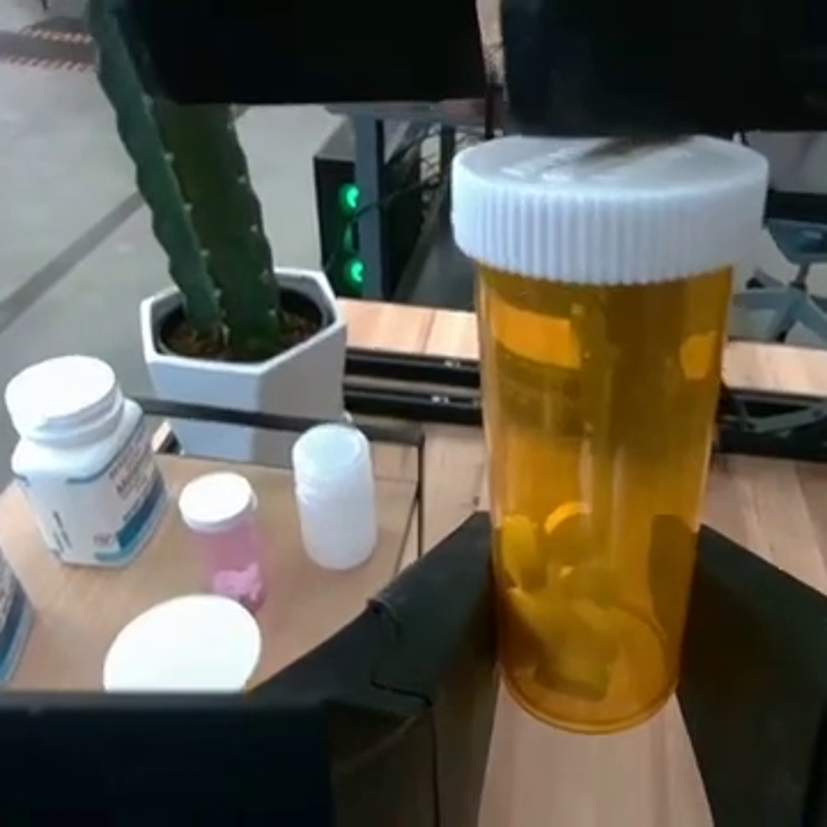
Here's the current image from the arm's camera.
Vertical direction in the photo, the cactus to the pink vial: down.
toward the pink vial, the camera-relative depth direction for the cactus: closer
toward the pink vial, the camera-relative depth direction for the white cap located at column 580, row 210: farther
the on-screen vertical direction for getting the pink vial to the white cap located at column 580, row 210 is up
